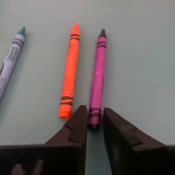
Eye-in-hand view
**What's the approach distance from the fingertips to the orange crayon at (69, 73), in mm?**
About 12 mm.

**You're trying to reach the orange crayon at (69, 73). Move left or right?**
My answer: left.

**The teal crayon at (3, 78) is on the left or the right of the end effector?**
The answer is left.

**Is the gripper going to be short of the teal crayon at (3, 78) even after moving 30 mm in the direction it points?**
Nope

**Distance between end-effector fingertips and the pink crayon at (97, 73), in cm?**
Something like 2.9 cm.

